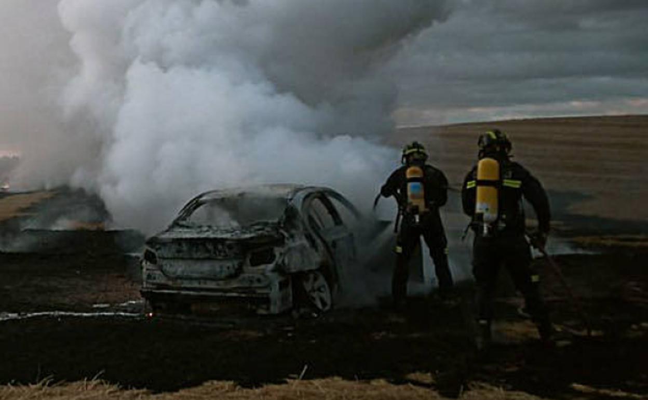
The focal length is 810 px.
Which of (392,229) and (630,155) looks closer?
(392,229)

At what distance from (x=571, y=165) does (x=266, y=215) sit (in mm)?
20863

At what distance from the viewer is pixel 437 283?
9961 mm

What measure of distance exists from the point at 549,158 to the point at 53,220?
56.2 ft

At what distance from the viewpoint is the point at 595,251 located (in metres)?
13.2

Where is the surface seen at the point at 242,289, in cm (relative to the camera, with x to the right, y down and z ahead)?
(-75, 83, 751)

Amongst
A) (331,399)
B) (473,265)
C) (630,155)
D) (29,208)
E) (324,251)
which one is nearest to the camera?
(331,399)

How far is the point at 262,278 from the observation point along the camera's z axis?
7.46m

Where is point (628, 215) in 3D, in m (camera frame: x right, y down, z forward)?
(6.83, 0.34, 18.12)

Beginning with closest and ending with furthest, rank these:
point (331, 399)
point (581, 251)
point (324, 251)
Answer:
point (331, 399)
point (324, 251)
point (581, 251)

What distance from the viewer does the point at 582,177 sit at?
2466 centimetres

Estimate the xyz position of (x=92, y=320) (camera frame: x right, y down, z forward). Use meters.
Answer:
(-2.37, 1.23, 8.25)

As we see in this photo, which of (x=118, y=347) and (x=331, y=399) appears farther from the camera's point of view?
(x=118, y=347)

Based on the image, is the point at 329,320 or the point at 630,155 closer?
the point at 329,320

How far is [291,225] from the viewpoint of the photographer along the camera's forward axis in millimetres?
7938

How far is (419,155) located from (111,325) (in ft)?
11.8

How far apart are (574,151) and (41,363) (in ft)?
86.4

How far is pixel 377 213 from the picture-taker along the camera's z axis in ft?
40.0

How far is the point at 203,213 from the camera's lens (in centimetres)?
859

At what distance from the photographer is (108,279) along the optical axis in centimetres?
1128

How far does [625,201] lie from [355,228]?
12988 millimetres

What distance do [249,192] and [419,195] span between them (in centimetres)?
184

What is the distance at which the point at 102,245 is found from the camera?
15.0 m
